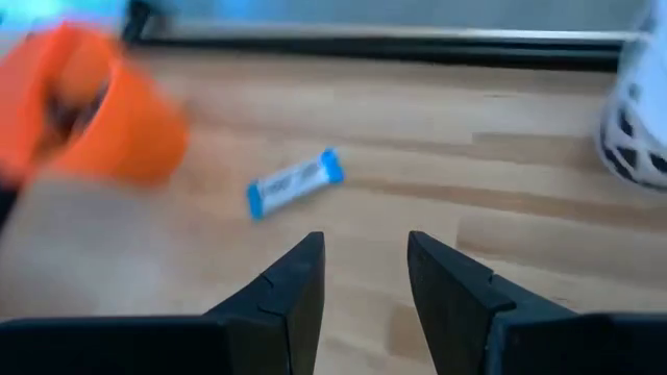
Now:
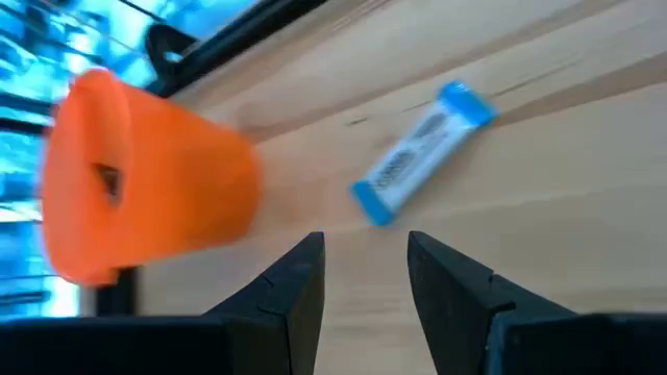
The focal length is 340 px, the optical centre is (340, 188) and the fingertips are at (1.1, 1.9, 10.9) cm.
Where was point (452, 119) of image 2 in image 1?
[321, 170]
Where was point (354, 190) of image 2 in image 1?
[248, 189]
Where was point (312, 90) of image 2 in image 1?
[249, 110]
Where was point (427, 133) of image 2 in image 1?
[304, 173]
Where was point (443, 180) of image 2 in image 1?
[304, 206]
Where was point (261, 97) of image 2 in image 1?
[210, 94]
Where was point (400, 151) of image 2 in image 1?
[285, 177]
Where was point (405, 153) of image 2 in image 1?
[288, 179]
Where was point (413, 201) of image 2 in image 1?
[279, 212]
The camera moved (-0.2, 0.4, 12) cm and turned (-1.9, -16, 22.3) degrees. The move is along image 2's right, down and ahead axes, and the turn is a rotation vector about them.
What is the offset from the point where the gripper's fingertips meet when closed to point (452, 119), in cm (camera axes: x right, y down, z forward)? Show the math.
Match in image 1: (321, 170)
Lens distortion: small
With the camera's turn undone = (321, 170) rotated by (1.9, 16, -22.3) degrees = (407, 149)
Shift in x = 407 - 452 = -45 px
Pixels from centre = 407 - 340 = 67 px
Depth = (focal length × move right - pixels from centre × move ahead) / shift = (340 × (-0.2) - 67 × 12) / (-45) = (-68 - 804) / (-45) = -872 / (-45) = 19.4 cm
Right of the camera = (x - centre x) × depth / focal length = (452 - 340) × 19.4 / 340 = 6.4 cm
Down from the camera = (y - centre y) × depth / focal length = (119 - 188) × 19.4 / 340 = -3.9 cm
Offset = (right, down, depth) - fingertips = (6.4, -3.9, 19.4) - (1.1, 1.9, 10.9) = (5.3, -5.8, 8.5) cm
Between the fingers? no
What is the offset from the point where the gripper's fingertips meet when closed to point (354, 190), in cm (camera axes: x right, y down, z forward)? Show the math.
Match in image 1: (248, 189)
Lens distortion: small
With the camera's turn undone = (248, 189) rotated by (1.9, 16, -22.3) degrees = (348, 194)
Shift in x = 348 - 354 = -6 px, too small to triangulate
Depth ≈ 23.1 cm
Right of the camera = (x - centre x) × depth / focal length = (354 - 340) × 23.1 / 340 = 1.0 cm
Down from the camera = (y - centre y) × depth / focal length = (190 - 188) × 23.1 / 340 = 0.1 cm
Offset = (right, down, depth) - fingertips = (1.0, 0.1, 23.1) - (1.1, 1.9, 10.9) = (-0.1, -1.8, 12.2) cm
Between the fingers? no
